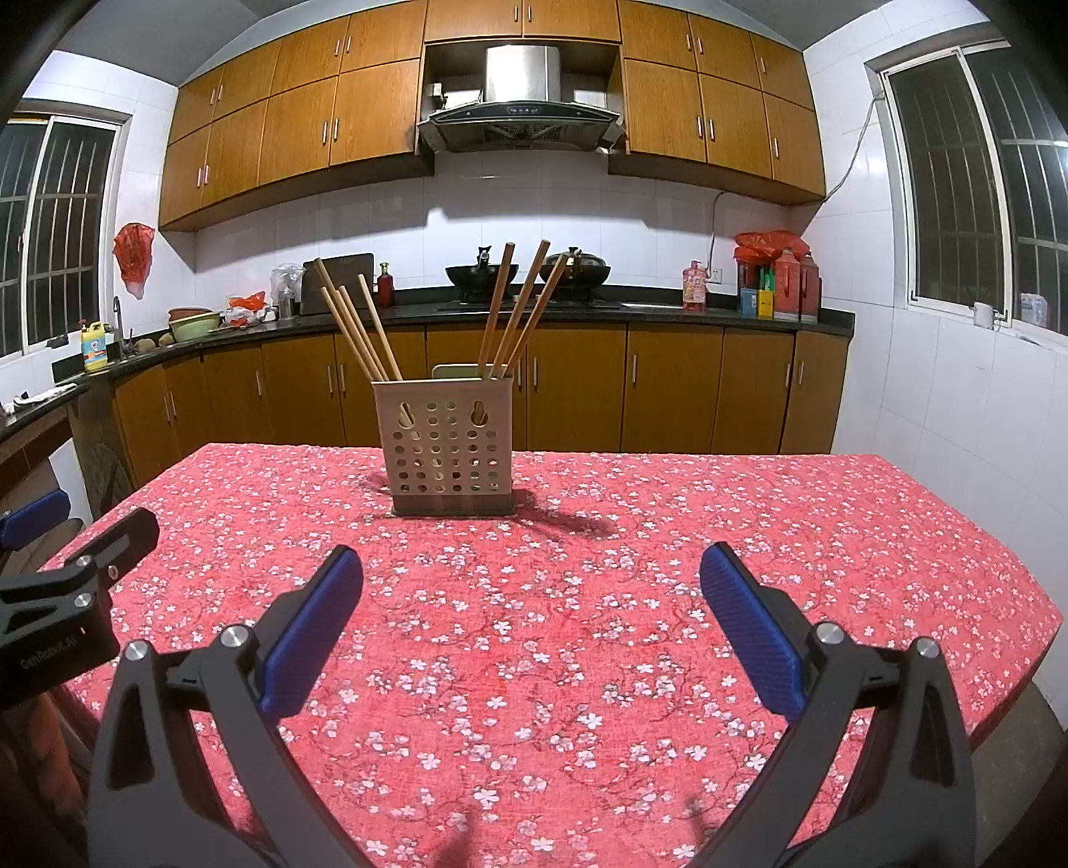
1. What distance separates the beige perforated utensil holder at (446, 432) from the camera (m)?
Roughly 0.379 m
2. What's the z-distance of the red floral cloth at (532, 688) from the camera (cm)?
Roughly 21.7 cm
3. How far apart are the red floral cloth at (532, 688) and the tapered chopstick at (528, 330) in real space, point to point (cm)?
Roughly 27.8 cm
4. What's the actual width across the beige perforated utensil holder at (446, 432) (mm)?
Roughly 125 mm
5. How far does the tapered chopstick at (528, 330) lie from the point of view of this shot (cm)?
Roughly 34.7 cm
